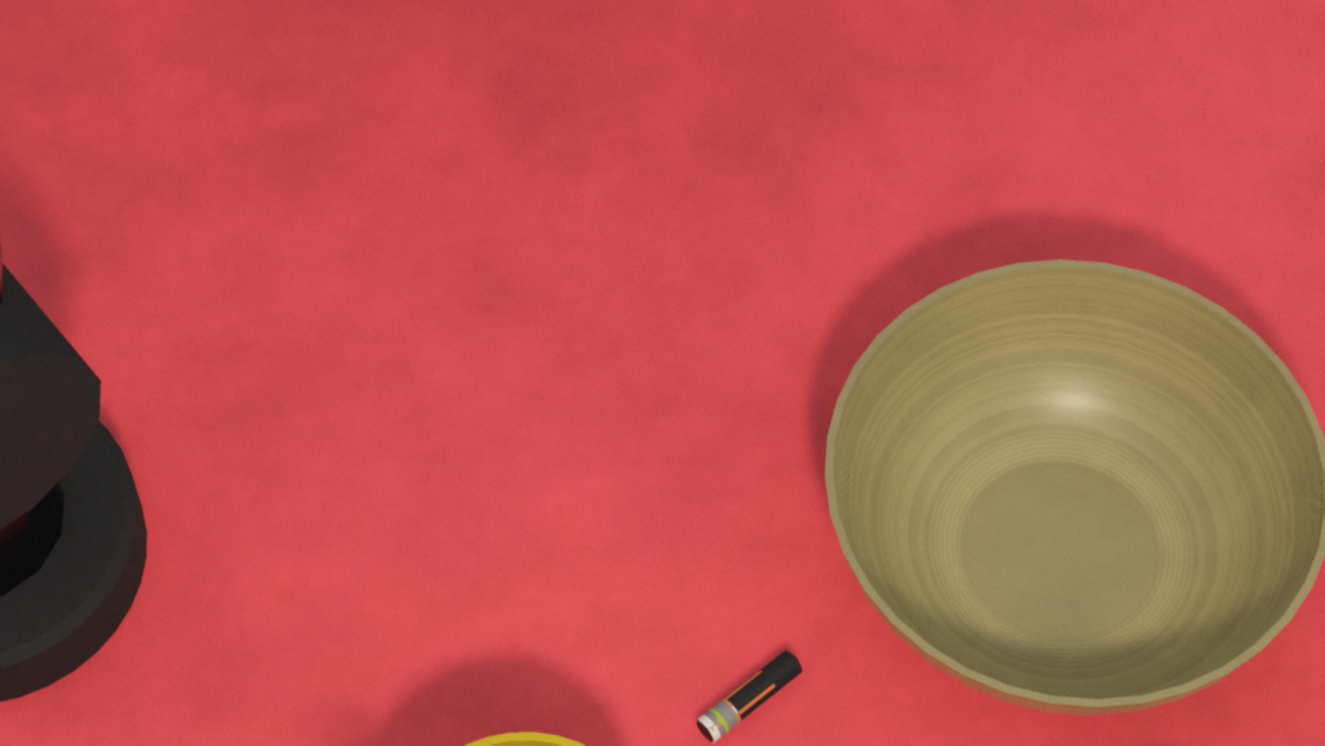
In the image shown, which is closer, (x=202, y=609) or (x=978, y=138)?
(x=202, y=609)

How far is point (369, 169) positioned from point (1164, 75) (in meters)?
0.335

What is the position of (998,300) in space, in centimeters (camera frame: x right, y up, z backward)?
(12.8, 2.8, -116.8)

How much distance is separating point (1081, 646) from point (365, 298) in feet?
1.039

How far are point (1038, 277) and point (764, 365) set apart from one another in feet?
0.388

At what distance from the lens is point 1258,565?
1138 millimetres

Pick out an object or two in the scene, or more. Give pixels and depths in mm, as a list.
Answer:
- battery (749, 696): 1128 mm

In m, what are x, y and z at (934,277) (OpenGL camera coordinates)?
(0.110, 0.038, -1.232)

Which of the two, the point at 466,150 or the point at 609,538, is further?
the point at 466,150

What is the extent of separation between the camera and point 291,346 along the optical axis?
3.988 feet

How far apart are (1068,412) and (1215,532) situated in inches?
2.94

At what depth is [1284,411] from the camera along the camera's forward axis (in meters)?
1.140

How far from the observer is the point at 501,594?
1.160 metres

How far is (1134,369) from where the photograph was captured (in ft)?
3.871

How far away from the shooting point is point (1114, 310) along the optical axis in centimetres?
117.1

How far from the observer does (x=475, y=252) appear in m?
1.238

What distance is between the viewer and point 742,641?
115.0 cm

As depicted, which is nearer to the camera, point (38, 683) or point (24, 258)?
point (38, 683)
